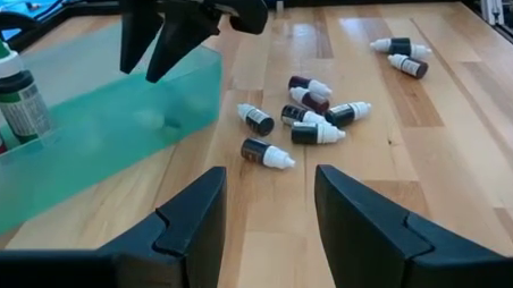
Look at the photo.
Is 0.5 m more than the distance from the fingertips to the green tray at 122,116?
Yes.
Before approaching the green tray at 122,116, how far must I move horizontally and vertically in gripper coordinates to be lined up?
0.108 m left, 0.045 m down.
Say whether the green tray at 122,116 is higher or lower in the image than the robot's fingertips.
Higher.
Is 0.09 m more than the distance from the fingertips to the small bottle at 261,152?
No.
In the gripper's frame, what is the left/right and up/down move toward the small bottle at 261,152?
0.008 m right, 0.077 m down.
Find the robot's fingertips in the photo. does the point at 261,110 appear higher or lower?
Higher.
